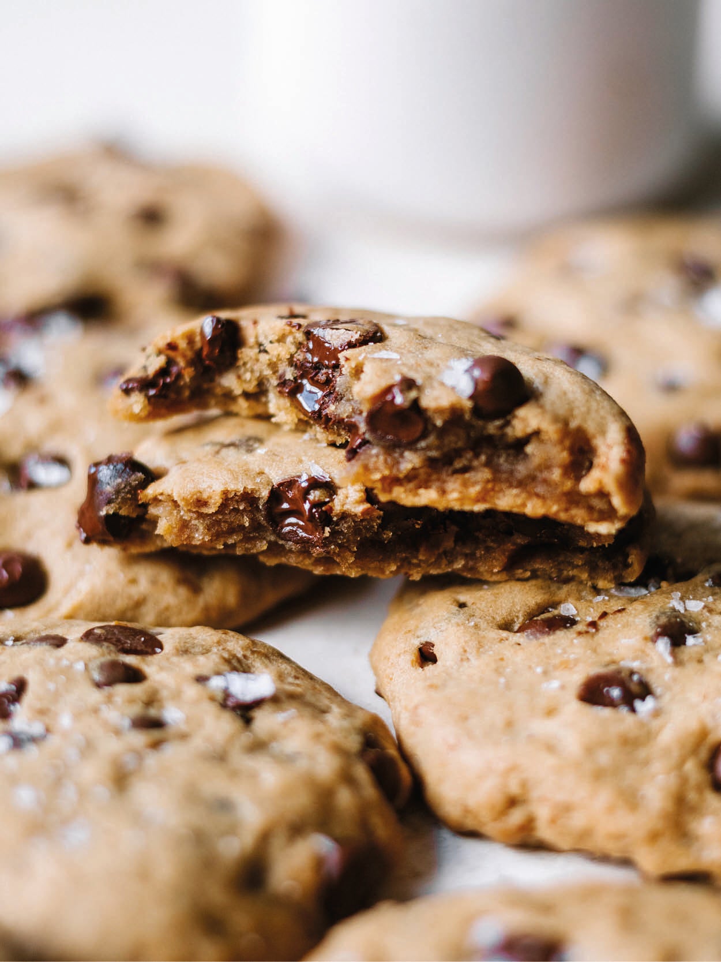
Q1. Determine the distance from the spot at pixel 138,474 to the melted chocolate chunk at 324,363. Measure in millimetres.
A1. 28

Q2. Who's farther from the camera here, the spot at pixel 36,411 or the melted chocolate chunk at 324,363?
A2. spot at pixel 36,411

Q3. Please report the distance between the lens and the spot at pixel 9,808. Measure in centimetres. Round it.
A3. 16

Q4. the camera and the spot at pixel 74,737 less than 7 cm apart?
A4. No

